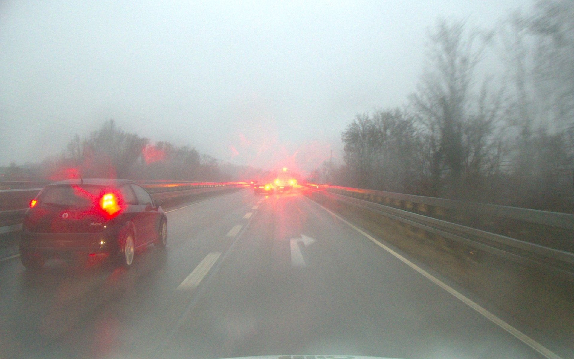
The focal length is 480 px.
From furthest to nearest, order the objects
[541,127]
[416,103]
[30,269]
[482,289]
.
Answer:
1. [416,103]
2. [541,127]
3. [482,289]
4. [30,269]

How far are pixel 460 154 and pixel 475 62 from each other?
365 centimetres

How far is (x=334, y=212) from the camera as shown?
72.1 ft

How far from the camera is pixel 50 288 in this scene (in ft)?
20.3

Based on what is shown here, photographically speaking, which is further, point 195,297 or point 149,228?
point 149,228

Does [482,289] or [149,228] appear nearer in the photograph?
[482,289]

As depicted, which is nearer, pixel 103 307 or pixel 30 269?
pixel 103 307

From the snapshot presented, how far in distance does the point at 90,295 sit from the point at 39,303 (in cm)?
61

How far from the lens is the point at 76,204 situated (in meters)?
6.58

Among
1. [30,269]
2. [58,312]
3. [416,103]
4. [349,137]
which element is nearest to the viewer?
[58,312]

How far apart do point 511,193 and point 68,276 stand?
574 inches

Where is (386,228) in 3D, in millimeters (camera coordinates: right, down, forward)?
(2931, 1529, 14877)

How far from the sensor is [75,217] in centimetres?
645

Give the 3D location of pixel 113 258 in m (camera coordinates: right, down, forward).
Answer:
(-2.56, 1.12, 6.94)

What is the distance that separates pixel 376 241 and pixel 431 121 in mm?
10600

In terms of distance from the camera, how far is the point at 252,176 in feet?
160

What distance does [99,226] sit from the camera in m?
6.54

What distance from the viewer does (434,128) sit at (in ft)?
70.1

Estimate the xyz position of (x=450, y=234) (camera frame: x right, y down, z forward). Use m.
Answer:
(3.07, 1.06, 9.32)

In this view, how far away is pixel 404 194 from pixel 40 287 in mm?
25924

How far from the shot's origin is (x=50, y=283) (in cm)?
622

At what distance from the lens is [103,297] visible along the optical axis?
20.4 feet

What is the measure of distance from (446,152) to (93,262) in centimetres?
1641
